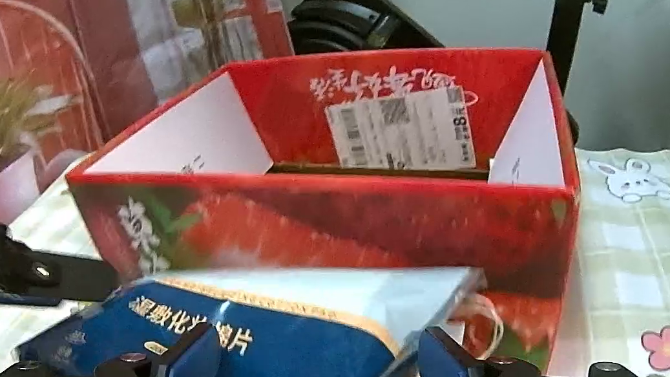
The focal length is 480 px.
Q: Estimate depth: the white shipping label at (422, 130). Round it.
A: 42 cm
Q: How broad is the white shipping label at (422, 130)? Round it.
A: 7 cm
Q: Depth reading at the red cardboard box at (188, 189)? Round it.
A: 25 cm
